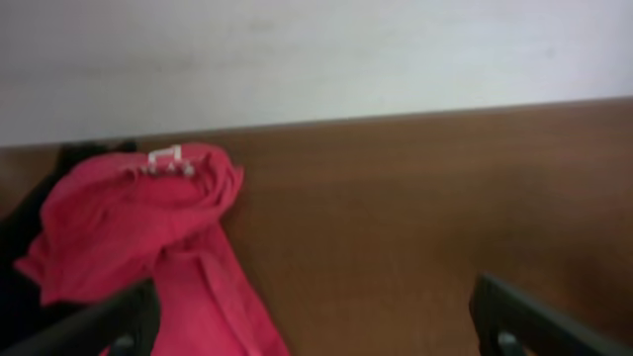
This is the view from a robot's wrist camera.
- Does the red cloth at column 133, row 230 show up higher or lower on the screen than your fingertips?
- Higher
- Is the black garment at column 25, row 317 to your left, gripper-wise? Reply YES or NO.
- YES
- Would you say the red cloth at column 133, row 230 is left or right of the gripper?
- Left
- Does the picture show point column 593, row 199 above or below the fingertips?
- Above
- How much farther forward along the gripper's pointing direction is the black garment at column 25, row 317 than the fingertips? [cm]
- 15.5 cm
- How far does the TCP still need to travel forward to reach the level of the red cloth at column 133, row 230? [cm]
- 21.1 cm
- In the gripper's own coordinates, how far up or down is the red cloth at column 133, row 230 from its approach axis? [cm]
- Down 12.8 cm
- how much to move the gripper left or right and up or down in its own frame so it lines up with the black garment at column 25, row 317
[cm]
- Left 29.4 cm; down 19.5 cm
